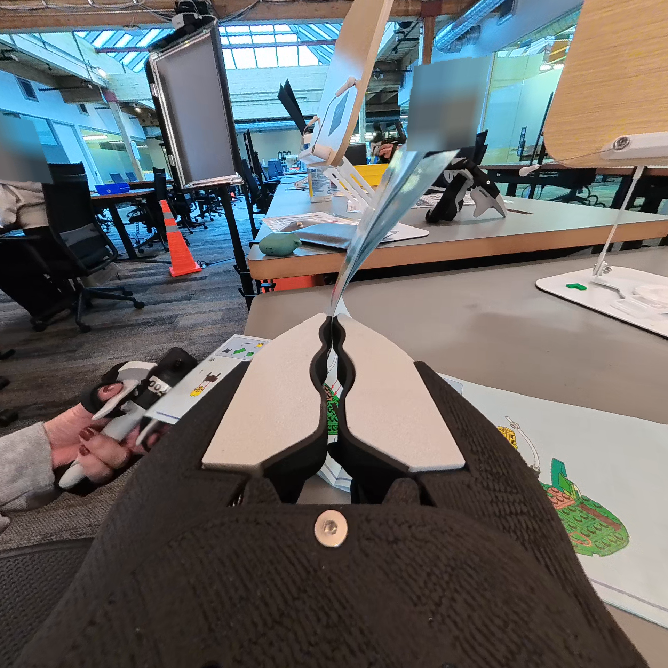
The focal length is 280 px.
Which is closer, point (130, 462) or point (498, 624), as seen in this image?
point (498, 624)

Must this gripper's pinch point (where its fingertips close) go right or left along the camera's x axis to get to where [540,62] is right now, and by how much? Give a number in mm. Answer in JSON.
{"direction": "right", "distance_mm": 3134}

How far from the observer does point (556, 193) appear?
3.406m

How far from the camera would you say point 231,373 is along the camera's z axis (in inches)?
3.57

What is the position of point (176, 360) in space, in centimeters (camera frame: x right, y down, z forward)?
(-17.1, 2.9, 30.4)

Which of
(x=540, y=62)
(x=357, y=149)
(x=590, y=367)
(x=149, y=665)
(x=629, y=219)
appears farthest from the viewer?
(x=540, y=62)

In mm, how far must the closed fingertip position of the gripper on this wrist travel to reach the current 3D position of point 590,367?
251

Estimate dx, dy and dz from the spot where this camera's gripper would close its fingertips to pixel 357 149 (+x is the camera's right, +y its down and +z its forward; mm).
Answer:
(139, -1075, 1502)

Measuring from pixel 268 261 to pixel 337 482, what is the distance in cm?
33.7

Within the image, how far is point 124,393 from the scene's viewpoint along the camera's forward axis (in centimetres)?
26.5

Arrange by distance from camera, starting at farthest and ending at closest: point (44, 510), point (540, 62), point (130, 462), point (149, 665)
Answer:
1. point (540, 62)
2. point (44, 510)
3. point (130, 462)
4. point (149, 665)

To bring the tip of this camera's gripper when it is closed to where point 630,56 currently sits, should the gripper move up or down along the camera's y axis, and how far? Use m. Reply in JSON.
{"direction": "up", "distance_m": 0.267}

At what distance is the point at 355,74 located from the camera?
1.119 feet

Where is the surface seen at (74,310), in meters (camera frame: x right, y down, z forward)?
(-2.114, -0.191, 2.282)

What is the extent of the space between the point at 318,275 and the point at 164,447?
423mm

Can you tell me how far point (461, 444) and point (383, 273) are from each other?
0.450m

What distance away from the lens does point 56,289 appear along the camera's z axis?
2083mm

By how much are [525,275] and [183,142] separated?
35.22 inches

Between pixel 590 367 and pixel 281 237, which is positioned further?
pixel 281 237

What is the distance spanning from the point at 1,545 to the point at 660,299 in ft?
5.156

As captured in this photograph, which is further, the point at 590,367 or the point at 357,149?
the point at 357,149

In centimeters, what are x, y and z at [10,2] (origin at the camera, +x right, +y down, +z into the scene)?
(-437.7, -449.0, 379.7)

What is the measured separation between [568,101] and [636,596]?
0.439 metres

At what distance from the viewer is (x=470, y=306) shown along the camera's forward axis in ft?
1.184

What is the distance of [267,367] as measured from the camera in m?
0.093

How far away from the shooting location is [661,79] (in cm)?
26.8

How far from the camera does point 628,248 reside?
1.655 feet
